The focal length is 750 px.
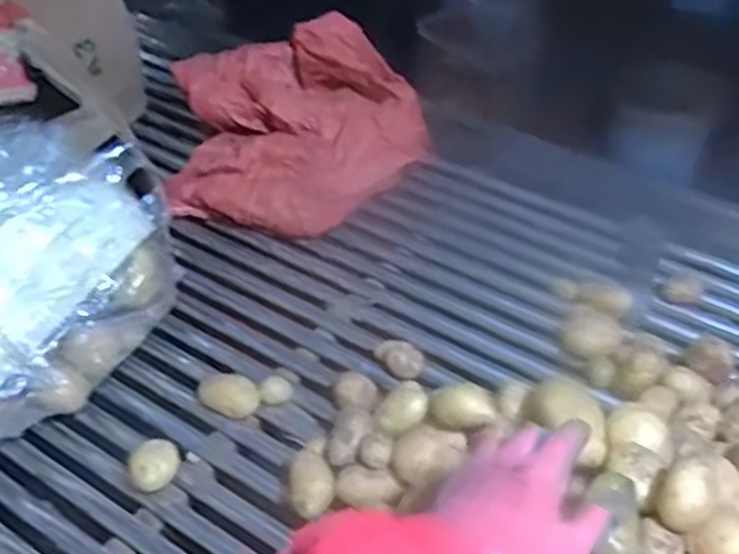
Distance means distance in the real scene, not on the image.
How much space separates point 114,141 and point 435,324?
36.2 centimetres

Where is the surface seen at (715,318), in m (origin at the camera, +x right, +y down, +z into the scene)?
(0.348, 0.042, 0.745)

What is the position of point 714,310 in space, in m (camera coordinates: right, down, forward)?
(0.351, 0.034, 0.753)

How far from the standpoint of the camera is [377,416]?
65.7 centimetres

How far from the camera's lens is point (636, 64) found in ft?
7.13

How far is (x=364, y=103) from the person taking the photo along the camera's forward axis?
869mm

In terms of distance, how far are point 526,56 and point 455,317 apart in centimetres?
140.9

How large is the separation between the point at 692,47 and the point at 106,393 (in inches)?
79.78

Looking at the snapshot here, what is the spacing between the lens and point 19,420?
2.166ft

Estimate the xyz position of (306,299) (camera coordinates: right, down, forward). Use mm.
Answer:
(-67, 24, 809)

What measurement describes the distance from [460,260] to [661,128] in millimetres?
1571

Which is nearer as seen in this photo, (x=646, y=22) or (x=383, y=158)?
(x=383, y=158)

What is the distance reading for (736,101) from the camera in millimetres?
2158

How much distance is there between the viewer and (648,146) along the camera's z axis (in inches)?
85.49

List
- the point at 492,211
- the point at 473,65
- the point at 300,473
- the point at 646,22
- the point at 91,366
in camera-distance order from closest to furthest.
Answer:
the point at 300,473
the point at 91,366
the point at 492,211
the point at 473,65
the point at 646,22

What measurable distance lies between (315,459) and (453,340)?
9.04 inches

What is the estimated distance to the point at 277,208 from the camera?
851mm

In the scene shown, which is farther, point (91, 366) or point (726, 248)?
point (726, 248)

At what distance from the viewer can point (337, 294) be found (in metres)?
0.82

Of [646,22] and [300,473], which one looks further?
[646,22]

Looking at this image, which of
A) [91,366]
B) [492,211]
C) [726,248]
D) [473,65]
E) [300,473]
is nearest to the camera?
[300,473]

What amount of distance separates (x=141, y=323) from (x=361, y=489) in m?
0.26

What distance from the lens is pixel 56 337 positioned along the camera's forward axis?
65.0cm
